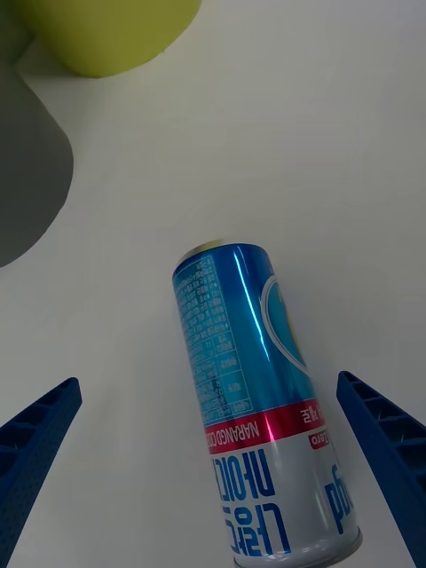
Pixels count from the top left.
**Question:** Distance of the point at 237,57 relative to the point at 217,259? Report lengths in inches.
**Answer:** roughly 7.9 inches

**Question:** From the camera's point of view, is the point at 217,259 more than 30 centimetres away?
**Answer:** nope

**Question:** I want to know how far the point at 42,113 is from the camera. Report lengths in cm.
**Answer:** roughly 25.7 centimetres

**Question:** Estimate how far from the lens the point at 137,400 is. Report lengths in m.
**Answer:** roughly 0.205 metres

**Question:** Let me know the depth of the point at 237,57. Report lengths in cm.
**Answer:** roughly 27.2 centimetres

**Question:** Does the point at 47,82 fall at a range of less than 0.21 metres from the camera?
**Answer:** nope

